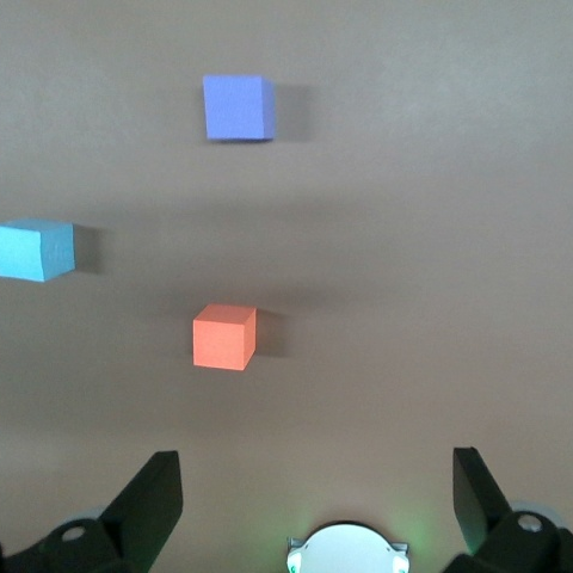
Counting pixel rows from the top of the image, which of the blue block at (240, 108) or the orange block at (223, 328) has the higher row index? Answer: The orange block.
A curtain is lowered over the photo from its top edge. Which of the orange block at (223, 328) or the blue block at (240, 108) gets covered first? Answer: The blue block.
